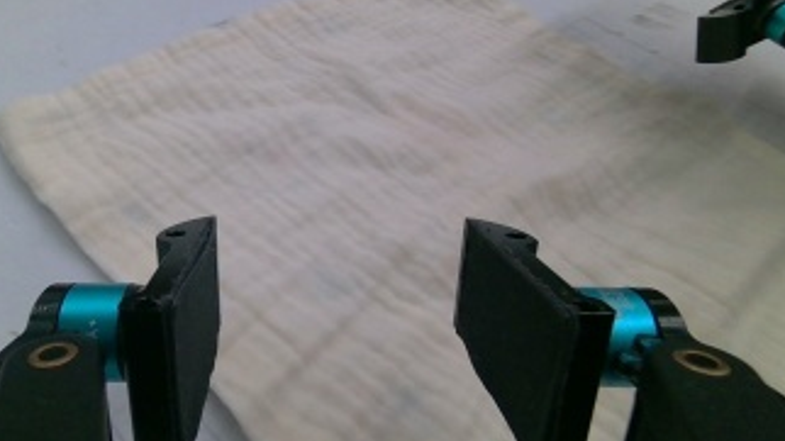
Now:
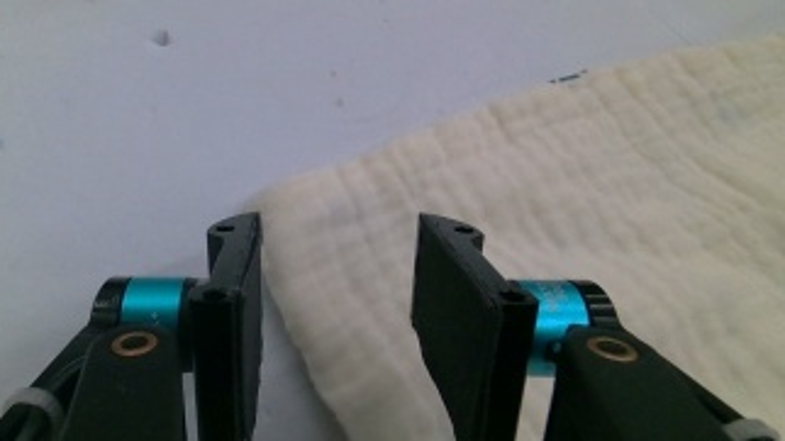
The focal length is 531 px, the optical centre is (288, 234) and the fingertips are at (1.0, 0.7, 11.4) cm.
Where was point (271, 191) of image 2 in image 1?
[5, 107]
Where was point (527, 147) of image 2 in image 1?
[189, 64]
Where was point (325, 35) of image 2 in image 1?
[53, 26]
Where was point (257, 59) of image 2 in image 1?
[3, 47]
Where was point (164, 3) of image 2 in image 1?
out of view
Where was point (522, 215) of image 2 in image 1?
[182, 99]
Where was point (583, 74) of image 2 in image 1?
[230, 19]
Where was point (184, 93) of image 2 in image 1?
out of view
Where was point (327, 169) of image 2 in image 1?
[47, 93]
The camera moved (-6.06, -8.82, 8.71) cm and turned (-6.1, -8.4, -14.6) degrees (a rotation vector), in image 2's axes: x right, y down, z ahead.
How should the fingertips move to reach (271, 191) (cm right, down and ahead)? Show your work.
Match in image 1: (5, 107)
Lens distortion: small
Corrected for the turn = (5, 107) rotated by (6.1, 8.4, 14.6) degrees = (135, -1)
Shift in y = -1 - 191 = -192 px
Pixels from centre = -1 - 234 = -235 px
Depth = (focal length · move down - pixels from centre · move ahead) / shift = (531 · (-8.82) - (-235) · 8.71) / (-192) = (-4683.42 - (-2046.85)) / (-192) = -2636.57 / (-192) = 13.7 cm
Right of the camera = (x - centre x) · depth / focal length = (271 - 288) · 13.7 / 531 = -0.4 cm
Down from the camera = (y - centre y) · depth / focal length = (191 - 234) · 13.7 / 531 = -1.1 cm
From the fingertips = (right, down, depth) - fingertips = (-0.4, -1.1, 13.7) - (1.0, 0.7, 11.4) = (-1.4, -1.8, 2.3) cm
Is that point where the fingertips would close? no
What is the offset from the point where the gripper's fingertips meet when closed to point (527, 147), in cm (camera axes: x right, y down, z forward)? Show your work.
Match in image 1: (189, 64)
Lens distortion: small
Corrected for the turn = (189, 64) rotated by (6.1, 8.4, 14.6) degrees = (319, -9)
Shift in x = 319 - 527 = -208 px
Pixels from centre = 319 - 288 = 31 px
Depth = (focal length · move right - pixels from centre · move ahead) / shift = (531 · (-6.06) - 31 · 8.71) / (-208) = (-3217.86 - 270.01) / (-208) = -3487.87 / (-208) = 16.8 cm
Right of the camera = (x - centre x) · depth / focal length = (527 - 288) · 16.8 / 531 = 7.6 cm
Down from the camera = (y - centre y) · depth / focal length = (147 - 234) · 16.8 / 531 = -2.8 cm
From the fingertips = (right, down, depth) - fingertips = (7.6, -2.8, 16.8) - (1.0, 0.7, 11.4) = (6.6, -3.5, 5.4) cm
Is that point where the fingertips would close? no
